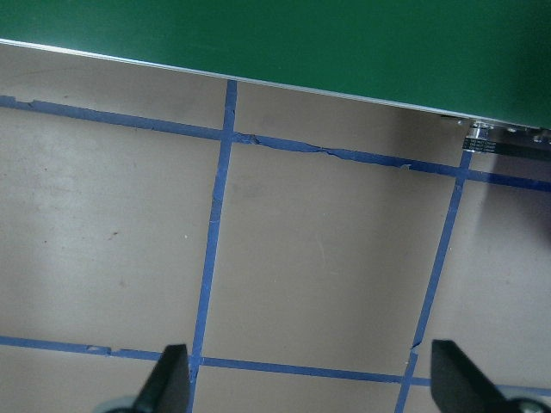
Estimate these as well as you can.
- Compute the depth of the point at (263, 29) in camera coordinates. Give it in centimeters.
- Roughly 29.6 centimetres.
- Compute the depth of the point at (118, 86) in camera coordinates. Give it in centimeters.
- Roughly 36.2 centimetres.
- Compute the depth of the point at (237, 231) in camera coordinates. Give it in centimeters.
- Roughly 40.2 centimetres.
